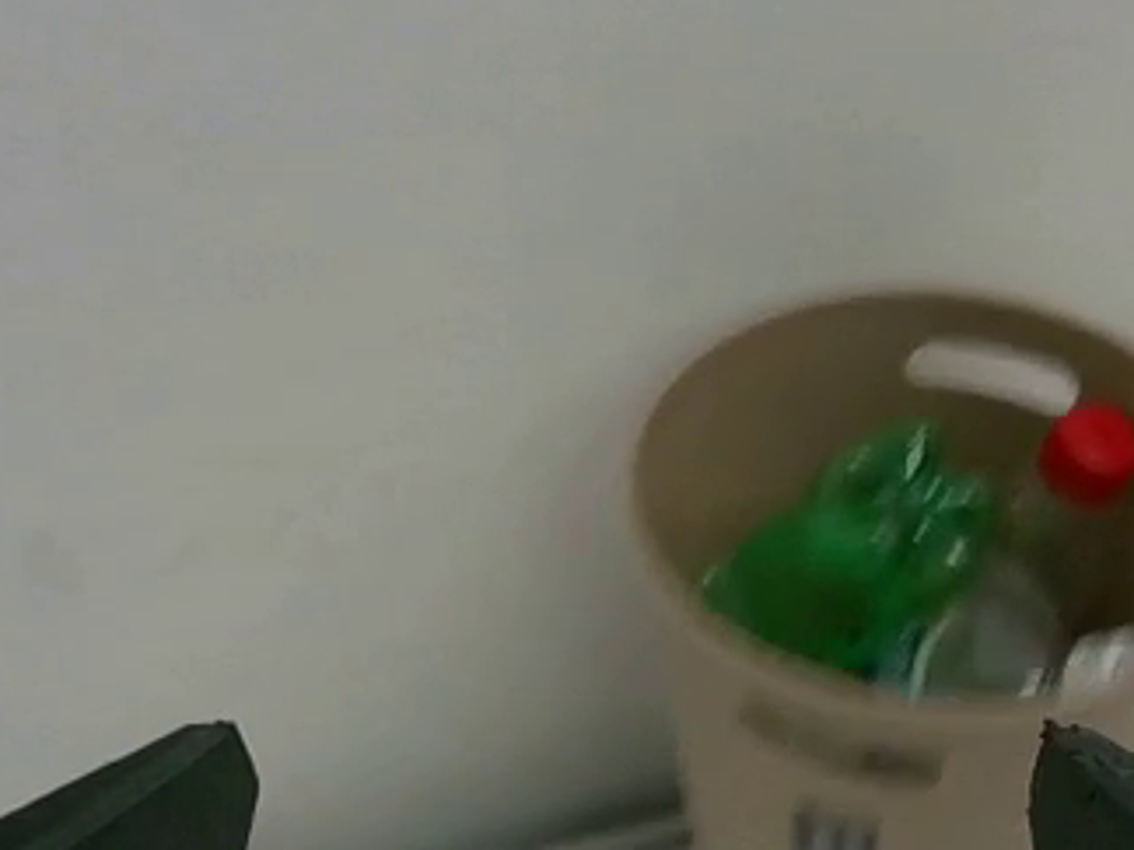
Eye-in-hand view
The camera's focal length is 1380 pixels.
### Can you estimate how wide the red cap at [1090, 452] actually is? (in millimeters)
31

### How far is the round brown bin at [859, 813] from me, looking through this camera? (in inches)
16.3

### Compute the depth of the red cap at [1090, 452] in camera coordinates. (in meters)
0.455

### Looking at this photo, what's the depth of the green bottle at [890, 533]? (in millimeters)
419

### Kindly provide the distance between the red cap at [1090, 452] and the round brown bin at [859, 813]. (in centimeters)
14.5

